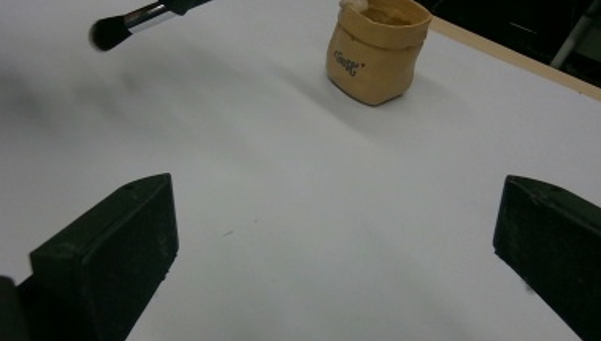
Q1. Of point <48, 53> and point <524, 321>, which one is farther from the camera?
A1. Point <48, 53>

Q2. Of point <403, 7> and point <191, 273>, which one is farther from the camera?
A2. Point <403, 7>

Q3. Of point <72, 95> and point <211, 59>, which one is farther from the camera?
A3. Point <211, 59>

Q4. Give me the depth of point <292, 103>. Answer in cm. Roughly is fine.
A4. Roughly 31 centimeters

